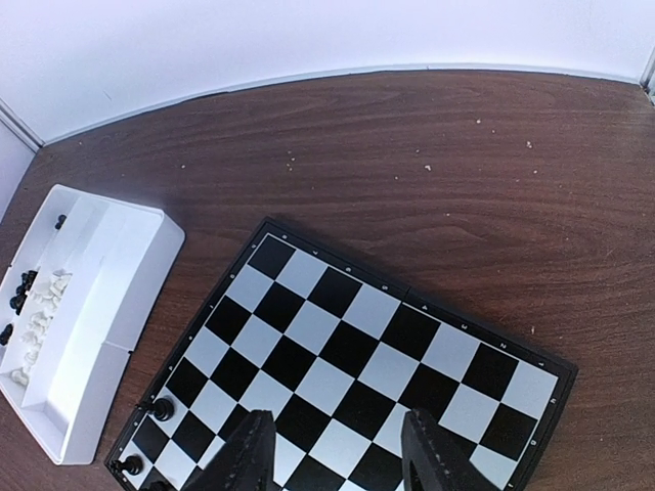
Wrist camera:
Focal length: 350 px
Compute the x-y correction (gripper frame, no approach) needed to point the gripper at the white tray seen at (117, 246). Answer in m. 0.252 m to the left / 0.056 m down
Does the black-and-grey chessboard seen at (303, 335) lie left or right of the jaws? left
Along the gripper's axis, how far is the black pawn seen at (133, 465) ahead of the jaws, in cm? about 5.7 cm
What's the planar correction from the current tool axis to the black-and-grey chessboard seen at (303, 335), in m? 0.024 m to the left / 0.075 m down
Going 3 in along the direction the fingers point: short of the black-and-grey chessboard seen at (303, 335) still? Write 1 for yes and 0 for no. 1
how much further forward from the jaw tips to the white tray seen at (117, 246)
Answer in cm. about 25.5 cm
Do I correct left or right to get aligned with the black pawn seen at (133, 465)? left
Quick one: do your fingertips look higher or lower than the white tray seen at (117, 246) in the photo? lower
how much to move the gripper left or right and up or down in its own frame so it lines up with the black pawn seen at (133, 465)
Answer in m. 0.165 m to the left / 0.164 m down
